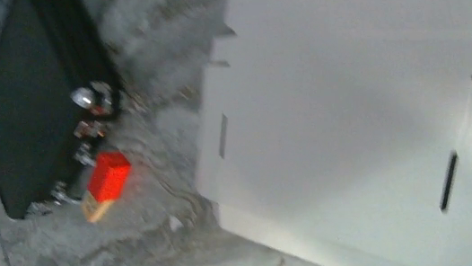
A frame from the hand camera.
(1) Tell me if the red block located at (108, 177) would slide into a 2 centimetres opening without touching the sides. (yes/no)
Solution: no
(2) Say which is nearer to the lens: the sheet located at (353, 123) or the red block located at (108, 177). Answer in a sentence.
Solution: It's the sheet.
